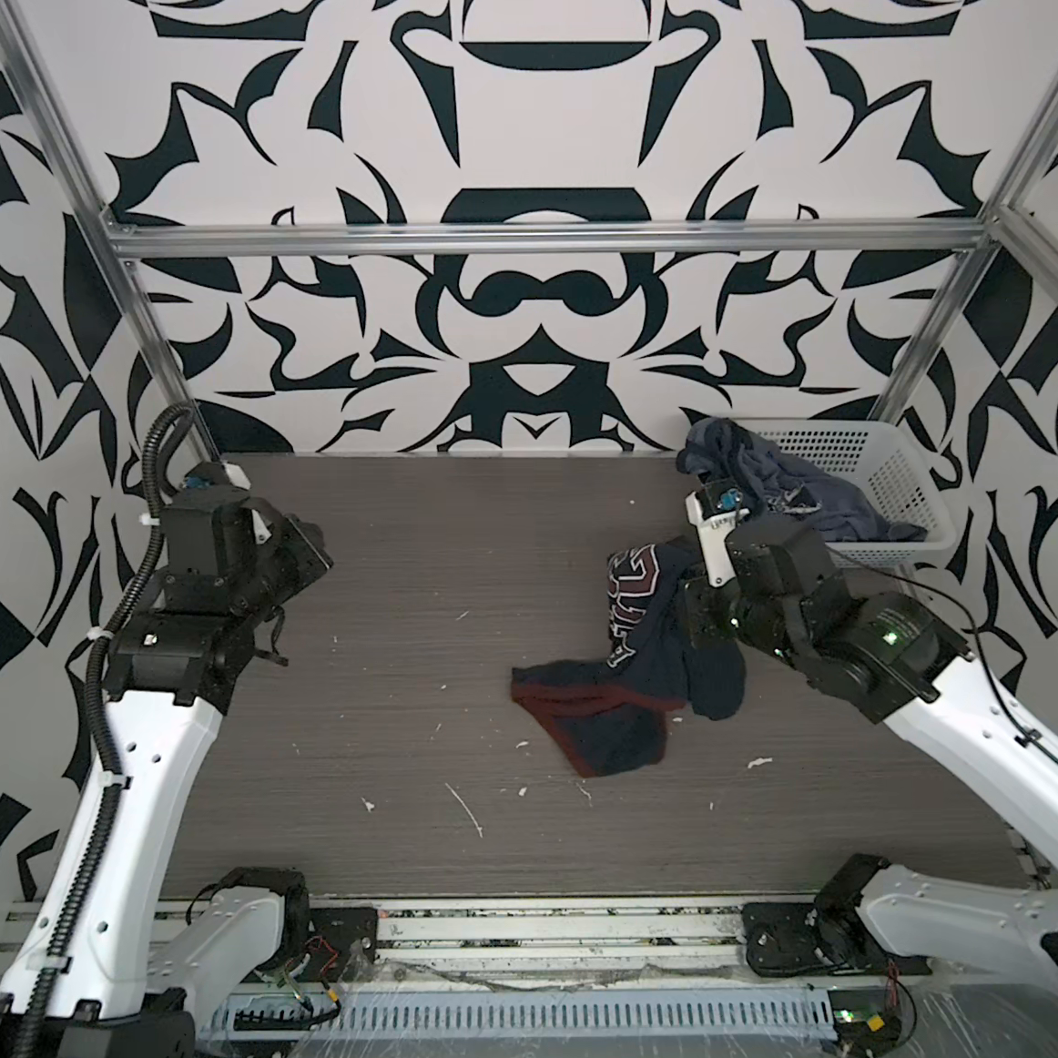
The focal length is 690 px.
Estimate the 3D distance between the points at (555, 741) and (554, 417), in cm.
57.7
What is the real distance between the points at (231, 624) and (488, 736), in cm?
49.0
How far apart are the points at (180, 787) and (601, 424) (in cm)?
93.9
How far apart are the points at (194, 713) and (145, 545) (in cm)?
14.1
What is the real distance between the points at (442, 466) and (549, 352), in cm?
30.0
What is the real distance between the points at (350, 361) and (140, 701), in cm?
78.2
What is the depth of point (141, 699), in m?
0.456
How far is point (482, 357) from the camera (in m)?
1.133
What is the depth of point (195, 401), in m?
1.183
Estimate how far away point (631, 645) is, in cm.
78.9
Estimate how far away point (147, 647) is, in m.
0.475
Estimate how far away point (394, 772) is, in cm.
88.7
